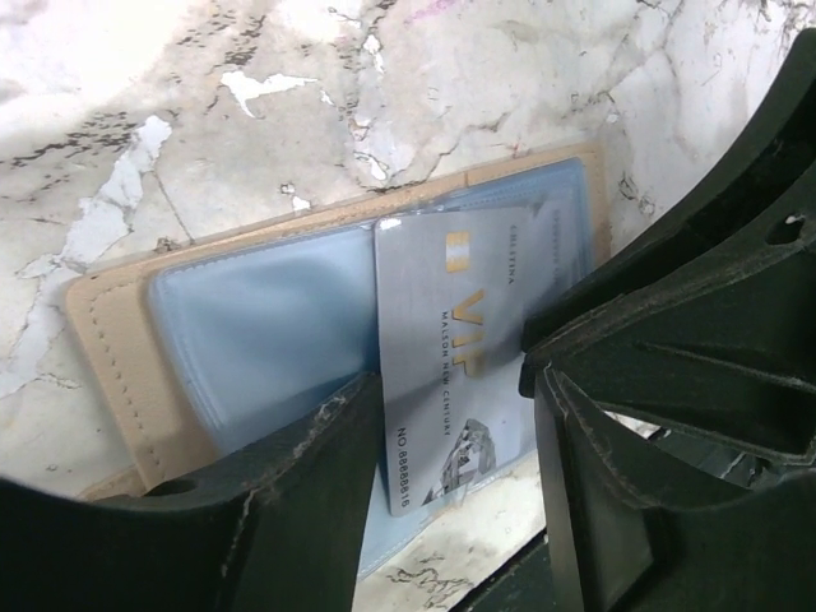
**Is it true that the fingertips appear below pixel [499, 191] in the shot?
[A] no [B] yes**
[B]

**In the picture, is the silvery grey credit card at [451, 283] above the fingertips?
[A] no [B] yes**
[B]

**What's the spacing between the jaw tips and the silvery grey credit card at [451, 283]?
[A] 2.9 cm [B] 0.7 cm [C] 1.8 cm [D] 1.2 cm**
[A]

